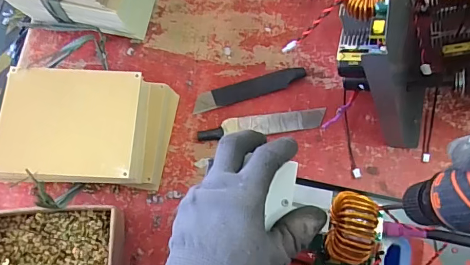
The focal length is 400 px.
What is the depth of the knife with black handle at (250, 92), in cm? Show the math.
Opposite edges: (194, 105), (306, 72)
Actual span parallel to the image plane: about 14.7 cm
Span in the image = sqrt((306 - 194)^2 + (105 - 72)^2) = 117 px
Distance from the camera = focal length * actual span / span in the image = 400 * 14.7 / 117 = 50.3 cm
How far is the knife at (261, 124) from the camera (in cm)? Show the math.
Opposite edges: (197, 132), (323, 118)
Actual span parallel to the image plane: about 15.4 cm
Span in the image = sqrt((323 - 197)^2 + (132 - 118)^2) = 127 px
Distance from the camera = focal length * actual span / span in the image = 400 * 15.4 / 127 = 48.5 cm
